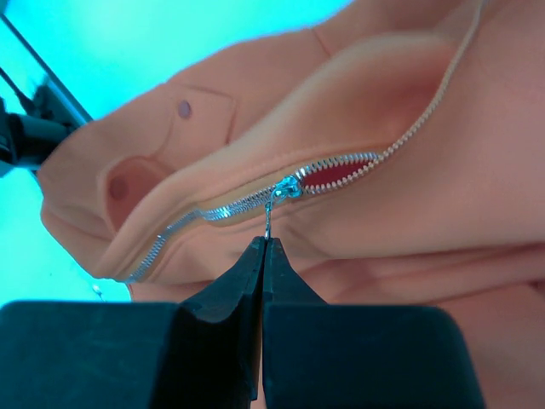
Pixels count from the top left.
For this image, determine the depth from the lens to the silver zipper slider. 172 mm.
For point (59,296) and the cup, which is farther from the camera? Not in frame.
